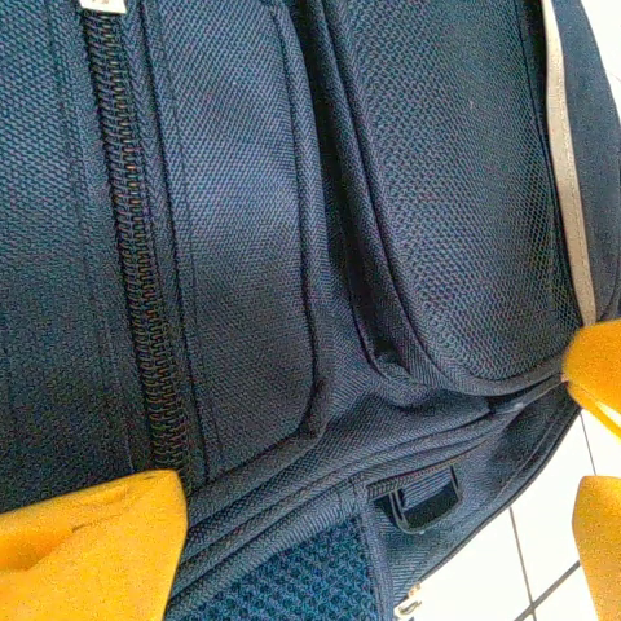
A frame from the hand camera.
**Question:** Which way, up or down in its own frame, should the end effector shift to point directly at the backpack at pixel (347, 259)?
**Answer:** Up

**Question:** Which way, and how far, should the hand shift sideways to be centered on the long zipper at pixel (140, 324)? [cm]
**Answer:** Left by 4.3cm

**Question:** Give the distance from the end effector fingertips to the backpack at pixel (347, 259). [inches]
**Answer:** About 2.6in

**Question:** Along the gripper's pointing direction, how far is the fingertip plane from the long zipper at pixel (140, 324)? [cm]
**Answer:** About 1.3cm

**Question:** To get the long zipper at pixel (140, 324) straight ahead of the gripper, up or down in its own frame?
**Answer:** Up

